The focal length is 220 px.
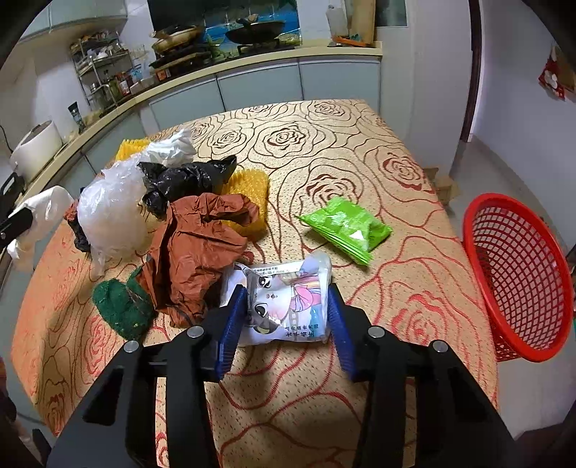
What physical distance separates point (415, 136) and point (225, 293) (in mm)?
961

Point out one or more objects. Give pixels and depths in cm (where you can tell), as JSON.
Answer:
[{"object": "red basket", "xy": [518, 274]}, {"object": "table", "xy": [324, 162], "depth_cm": 24.0}, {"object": "cartoon-printed packet", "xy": [284, 299], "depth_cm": 11.2}]

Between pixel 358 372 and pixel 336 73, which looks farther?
pixel 336 73

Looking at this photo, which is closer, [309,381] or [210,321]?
[210,321]

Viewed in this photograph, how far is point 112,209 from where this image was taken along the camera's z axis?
13.9 centimetres

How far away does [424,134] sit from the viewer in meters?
0.73

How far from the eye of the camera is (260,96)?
0.85m

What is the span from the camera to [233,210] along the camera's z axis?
146mm

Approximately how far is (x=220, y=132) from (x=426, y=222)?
0.35 metres

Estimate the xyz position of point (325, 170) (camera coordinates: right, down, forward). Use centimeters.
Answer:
(4.3, -7.2, 23.0)

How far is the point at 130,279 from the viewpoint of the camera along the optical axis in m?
0.14

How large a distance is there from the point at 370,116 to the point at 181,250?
14.31 inches

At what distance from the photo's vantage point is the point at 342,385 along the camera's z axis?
0.334 ft

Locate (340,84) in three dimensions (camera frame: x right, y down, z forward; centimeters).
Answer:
(24.5, -68.8, 81.0)

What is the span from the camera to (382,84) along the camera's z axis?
0.78 meters

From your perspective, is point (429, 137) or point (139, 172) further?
point (429, 137)

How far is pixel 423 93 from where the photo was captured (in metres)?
0.59

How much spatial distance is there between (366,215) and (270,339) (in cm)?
10.5
